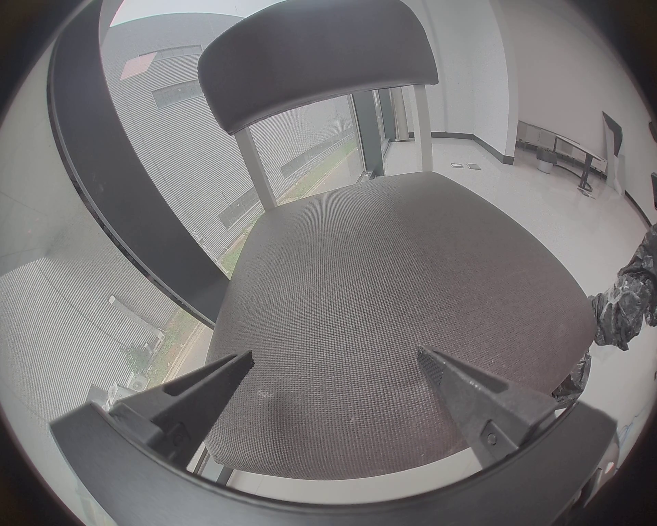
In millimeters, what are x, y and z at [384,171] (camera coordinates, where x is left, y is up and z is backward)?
(-485, 790, -1379)

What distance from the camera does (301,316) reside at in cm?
14.1

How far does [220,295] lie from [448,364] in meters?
0.268

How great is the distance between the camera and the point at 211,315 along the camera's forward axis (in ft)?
0.718

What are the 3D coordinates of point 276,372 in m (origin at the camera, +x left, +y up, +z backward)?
(0.038, -0.080, -0.114)

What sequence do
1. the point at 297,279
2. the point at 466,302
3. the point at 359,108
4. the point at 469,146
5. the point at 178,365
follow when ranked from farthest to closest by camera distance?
the point at 469,146 → the point at 359,108 → the point at 178,365 → the point at 297,279 → the point at 466,302

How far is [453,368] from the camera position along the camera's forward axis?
2.39 inches

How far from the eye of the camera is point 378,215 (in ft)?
0.677

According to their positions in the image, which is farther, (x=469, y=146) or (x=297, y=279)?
(x=469, y=146)

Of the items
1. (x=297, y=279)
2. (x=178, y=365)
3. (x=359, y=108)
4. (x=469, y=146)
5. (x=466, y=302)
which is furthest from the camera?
(x=469, y=146)

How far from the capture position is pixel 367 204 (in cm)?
23.1

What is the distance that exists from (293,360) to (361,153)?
1524 mm

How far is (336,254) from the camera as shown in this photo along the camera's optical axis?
0.177 meters

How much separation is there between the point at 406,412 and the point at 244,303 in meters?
0.162

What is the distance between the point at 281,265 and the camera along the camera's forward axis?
0.188 meters

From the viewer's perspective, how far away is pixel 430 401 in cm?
8.1

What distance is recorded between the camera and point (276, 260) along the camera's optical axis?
197 millimetres

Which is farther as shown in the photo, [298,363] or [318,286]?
[318,286]

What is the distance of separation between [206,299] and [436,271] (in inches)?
10.65

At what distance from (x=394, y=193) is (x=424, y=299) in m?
0.174

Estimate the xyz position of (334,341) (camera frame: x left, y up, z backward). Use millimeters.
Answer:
(-5, -56, -121)

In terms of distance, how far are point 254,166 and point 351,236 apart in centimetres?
26.2
